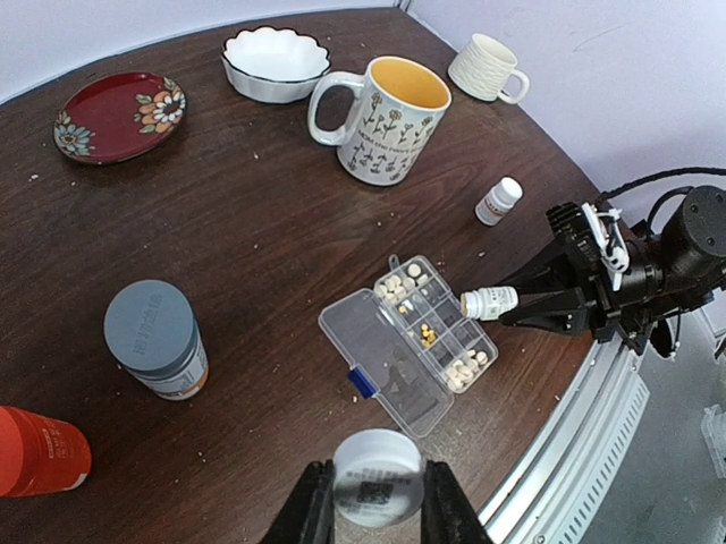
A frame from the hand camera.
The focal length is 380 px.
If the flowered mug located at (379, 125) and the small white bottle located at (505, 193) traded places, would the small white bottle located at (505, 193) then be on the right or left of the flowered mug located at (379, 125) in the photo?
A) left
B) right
A
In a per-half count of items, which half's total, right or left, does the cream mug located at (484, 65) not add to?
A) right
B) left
B
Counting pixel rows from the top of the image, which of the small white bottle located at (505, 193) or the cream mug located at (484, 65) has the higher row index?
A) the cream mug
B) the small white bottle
B
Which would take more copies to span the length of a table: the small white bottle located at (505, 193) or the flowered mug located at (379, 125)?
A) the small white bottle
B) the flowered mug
A
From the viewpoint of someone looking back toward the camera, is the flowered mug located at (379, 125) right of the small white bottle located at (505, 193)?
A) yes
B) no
A
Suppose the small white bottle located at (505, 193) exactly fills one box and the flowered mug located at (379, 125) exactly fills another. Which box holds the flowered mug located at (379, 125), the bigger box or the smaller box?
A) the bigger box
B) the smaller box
A
